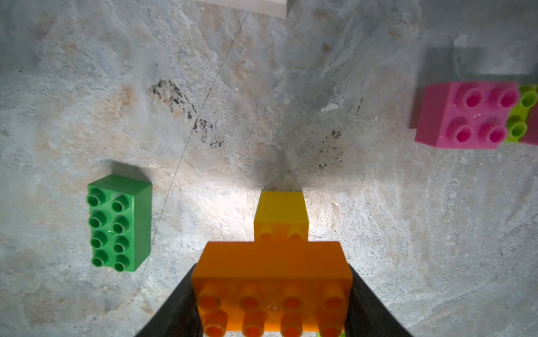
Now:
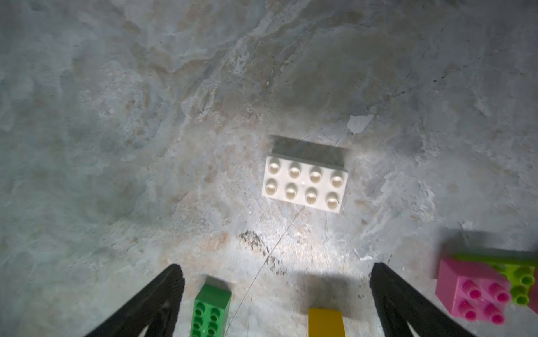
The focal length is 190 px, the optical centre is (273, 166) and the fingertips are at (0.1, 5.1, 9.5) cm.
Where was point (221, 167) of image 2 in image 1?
out of view
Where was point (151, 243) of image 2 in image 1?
[17, 117]
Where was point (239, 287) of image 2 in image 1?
[161, 173]
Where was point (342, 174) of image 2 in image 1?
out of view
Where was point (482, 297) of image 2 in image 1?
[480, 108]
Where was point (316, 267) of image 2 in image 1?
[263, 130]
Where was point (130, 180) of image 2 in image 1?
out of view
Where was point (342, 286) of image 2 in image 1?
[299, 154]
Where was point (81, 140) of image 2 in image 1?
out of view
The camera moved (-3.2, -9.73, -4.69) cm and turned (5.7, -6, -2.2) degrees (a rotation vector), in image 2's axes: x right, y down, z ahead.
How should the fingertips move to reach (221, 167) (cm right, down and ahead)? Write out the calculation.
Match in image 1: out of view, so can't triangulate
Depth by eye ≈ 16.9 cm
Right of the camera = (x - centre x) × depth / focal length = (221 - 273) × 16.9 / 190 = -4.6 cm
Down from the camera = (y - centre y) × depth / focal length = (167 - 166) × 16.9 / 190 = 0.1 cm
From the fingertips = (right, down, depth) - fingertips = (-4.6, 0.1, 16.9) - (0.1, 5.1, 9.5) = (-4.7, -5.0, 7.4) cm
Between the fingers? no
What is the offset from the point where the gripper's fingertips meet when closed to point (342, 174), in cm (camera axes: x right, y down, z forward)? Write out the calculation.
Match in image 1: out of view, so can't triangulate
Depth by eye ≈ 13.8 cm
Right of the camera = (x - centre x) × depth / focal length = (342 - 273) × 13.8 / 190 = 5.0 cm
Down from the camera = (y - centre y) × depth / focal length = (174 - 166) × 13.8 / 190 = 0.6 cm
From the fingertips = (right, down, depth) - fingertips = (5.0, 0.6, 13.8) - (0.1, 5.1, 9.5) = (4.9, -4.5, 4.3) cm
Between the fingers? no
